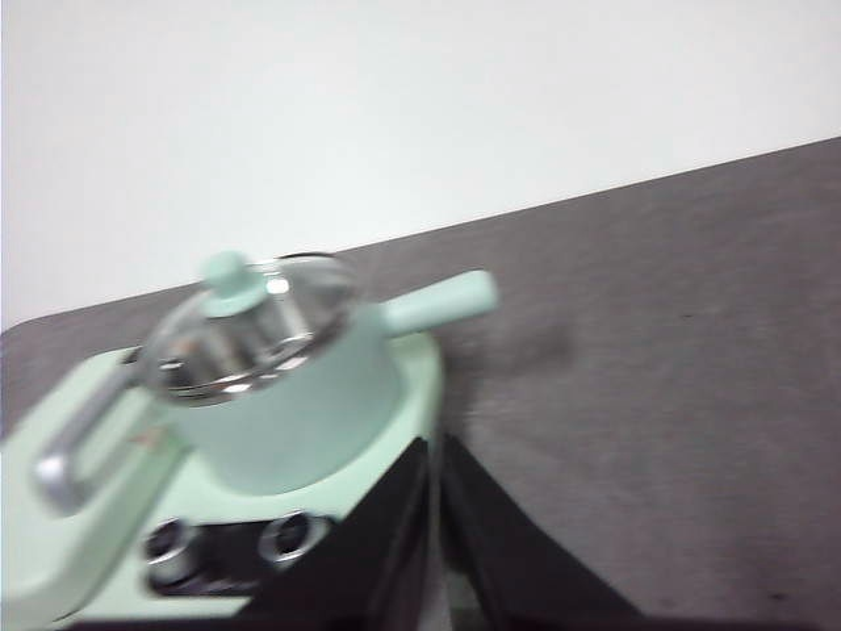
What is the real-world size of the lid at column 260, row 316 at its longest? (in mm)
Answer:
It measures roughly 151 millimetres.
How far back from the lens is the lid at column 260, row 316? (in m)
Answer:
It's roughly 0.380 metres from the lens.
